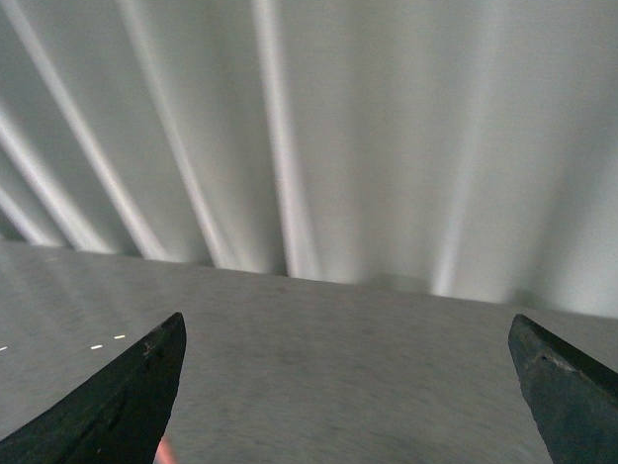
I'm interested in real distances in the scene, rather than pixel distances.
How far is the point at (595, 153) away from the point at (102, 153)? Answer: The distance of the point at (595, 153) from the point at (102, 153) is about 55.5 cm.
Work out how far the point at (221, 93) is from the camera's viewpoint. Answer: The distance from the camera to the point at (221, 93) comes out to 42.7 cm.
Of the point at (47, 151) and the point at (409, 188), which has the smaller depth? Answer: For the point at (47, 151) versus the point at (409, 188), closer to the camera is the point at (409, 188).
